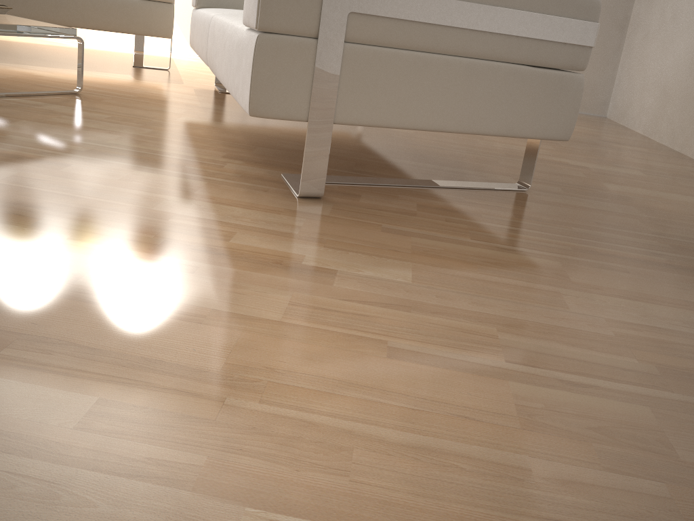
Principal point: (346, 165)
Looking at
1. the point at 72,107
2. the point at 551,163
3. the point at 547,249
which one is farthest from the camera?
the point at 551,163

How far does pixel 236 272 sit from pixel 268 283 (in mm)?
62

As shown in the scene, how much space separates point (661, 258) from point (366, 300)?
79 cm

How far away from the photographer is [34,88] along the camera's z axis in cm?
230

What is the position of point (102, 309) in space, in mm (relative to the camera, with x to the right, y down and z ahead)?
(-335, 197, 813)

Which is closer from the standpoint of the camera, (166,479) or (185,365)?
(166,479)

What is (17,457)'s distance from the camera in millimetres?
546

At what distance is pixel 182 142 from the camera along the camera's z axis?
1786 mm

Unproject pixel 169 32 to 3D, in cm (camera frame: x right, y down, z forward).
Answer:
(-96, -72, 321)

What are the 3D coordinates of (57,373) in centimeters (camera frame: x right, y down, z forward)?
(-33, 23, 67)

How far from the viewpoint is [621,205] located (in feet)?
5.85

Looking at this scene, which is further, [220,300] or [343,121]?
[343,121]

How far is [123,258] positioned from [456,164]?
129cm

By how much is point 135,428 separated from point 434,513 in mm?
305

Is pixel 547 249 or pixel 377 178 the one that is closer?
pixel 547 249

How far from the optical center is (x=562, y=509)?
0.58m

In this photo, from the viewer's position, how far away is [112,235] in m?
1.06

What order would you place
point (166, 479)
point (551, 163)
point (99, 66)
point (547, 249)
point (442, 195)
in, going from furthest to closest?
point (99, 66) → point (551, 163) → point (442, 195) → point (547, 249) → point (166, 479)

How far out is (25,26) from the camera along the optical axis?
208 cm

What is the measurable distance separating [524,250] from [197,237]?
2.24ft

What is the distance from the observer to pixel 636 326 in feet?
3.25

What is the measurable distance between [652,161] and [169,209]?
2.22 m

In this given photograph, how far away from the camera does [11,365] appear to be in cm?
67
